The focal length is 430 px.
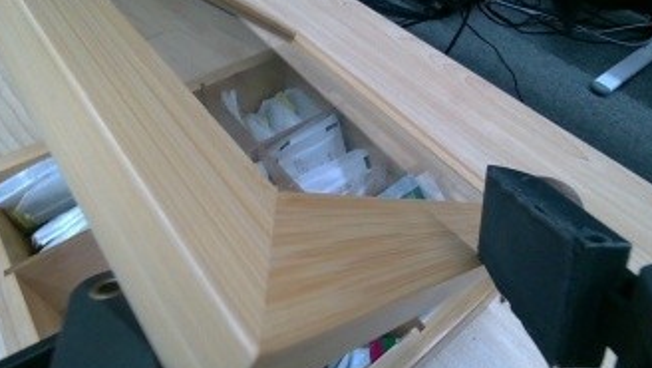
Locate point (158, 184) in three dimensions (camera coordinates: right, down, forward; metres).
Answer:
(-0.025, 0.000, 0.064)

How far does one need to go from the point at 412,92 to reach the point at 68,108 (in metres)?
0.379

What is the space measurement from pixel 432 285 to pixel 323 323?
0.032 meters

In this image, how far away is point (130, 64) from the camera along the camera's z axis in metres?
0.087

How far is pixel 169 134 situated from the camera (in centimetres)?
7.5

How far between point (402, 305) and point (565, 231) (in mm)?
30

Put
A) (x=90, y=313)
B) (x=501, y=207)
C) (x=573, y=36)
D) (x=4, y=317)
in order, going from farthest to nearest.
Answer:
1. (x=573, y=36)
2. (x=4, y=317)
3. (x=501, y=207)
4. (x=90, y=313)

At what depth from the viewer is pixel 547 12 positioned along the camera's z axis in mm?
1793

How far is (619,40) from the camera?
169.1cm

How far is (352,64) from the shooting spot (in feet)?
1.450

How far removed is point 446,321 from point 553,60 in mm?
1694

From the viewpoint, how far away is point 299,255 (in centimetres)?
6.9

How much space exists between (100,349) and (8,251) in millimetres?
207

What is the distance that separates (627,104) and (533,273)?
174.0 centimetres

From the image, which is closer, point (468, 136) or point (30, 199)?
point (30, 199)

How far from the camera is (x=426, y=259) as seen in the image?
9.1 centimetres

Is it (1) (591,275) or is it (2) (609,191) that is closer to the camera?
(1) (591,275)

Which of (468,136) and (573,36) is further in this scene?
(573,36)

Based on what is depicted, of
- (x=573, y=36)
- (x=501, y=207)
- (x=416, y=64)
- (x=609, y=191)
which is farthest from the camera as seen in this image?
(x=573, y=36)

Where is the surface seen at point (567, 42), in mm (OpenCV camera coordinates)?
(960, -561, 1678)

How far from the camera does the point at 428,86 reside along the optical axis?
1.407ft

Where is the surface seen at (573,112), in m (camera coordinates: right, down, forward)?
(0.831, -0.241, 1.427)

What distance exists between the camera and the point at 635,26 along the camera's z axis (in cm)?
168.3
